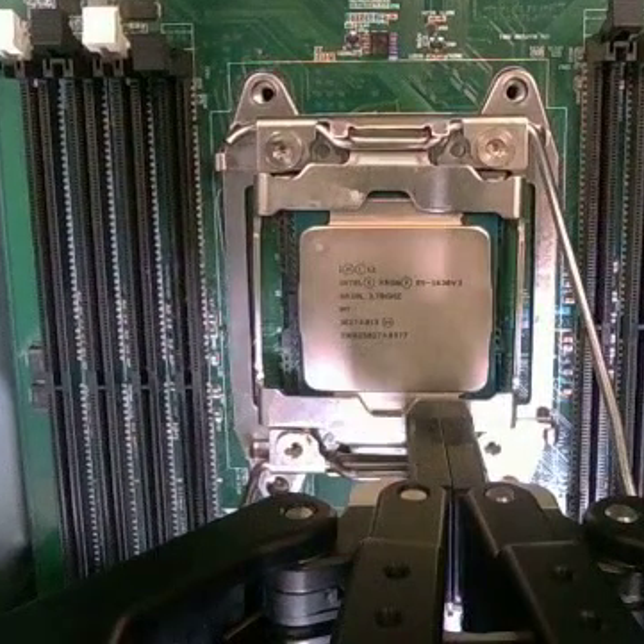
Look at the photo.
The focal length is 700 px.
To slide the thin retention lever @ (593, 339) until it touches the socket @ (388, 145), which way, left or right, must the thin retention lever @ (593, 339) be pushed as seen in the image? Left
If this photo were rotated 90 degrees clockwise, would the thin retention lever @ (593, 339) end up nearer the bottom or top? Bottom
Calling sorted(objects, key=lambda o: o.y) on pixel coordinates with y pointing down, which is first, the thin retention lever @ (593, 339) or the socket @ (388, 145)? The socket
